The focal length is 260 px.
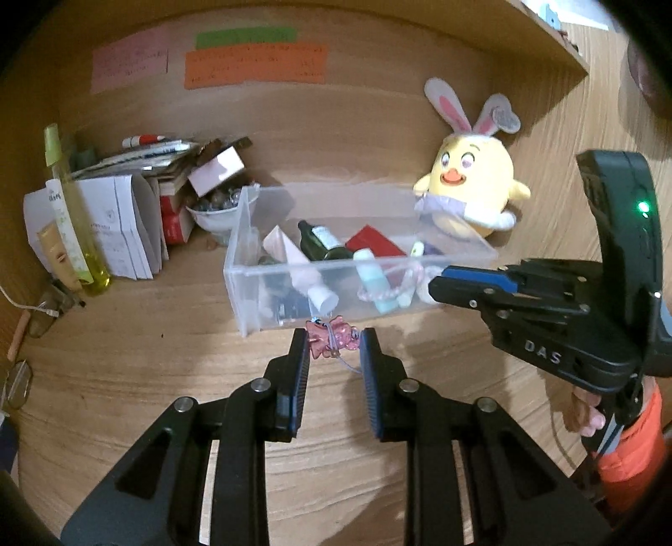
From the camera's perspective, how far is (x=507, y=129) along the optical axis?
12.16 inches

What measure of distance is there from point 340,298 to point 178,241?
236 mm

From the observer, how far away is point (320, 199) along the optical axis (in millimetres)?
320

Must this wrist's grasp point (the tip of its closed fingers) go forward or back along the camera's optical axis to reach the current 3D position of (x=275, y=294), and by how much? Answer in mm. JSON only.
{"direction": "forward", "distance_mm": 68}

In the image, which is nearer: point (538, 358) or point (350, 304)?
point (538, 358)

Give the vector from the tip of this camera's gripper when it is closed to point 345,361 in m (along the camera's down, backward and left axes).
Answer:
(0.043, -0.084, -0.009)

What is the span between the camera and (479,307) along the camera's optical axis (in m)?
0.136

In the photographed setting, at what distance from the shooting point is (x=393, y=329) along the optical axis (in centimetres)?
24.4

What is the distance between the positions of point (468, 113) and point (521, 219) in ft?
0.723

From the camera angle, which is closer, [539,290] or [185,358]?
[539,290]

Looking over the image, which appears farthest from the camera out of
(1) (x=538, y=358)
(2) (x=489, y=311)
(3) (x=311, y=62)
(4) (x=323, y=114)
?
(4) (x=323, y=114)

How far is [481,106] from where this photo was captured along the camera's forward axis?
366 millimetres

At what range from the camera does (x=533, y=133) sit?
0.285m

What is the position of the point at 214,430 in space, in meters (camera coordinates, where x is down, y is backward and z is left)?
(0.050, -0.063, 0.038)

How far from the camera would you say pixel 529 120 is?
28.2cm

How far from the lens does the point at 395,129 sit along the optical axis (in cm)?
38.1

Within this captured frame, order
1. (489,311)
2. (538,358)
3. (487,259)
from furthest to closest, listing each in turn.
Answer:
(487,259) → (489,311) → (538,358)

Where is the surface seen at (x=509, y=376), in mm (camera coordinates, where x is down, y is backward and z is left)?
(105, -199, -173)

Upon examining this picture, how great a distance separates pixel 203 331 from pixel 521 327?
0.246 meters

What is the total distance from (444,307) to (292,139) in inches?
12.64

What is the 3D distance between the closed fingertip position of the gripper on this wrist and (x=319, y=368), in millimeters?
88

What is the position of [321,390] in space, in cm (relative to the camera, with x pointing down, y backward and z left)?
(9.4, -18.8, 1.1)

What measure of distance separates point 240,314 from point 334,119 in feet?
1.051

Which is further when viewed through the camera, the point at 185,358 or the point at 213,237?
the point at 213,237

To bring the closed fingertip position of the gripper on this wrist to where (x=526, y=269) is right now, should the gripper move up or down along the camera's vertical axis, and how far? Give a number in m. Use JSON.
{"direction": "up", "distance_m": 0.036}

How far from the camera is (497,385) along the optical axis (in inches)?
7.56

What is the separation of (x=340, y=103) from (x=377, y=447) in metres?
0.427
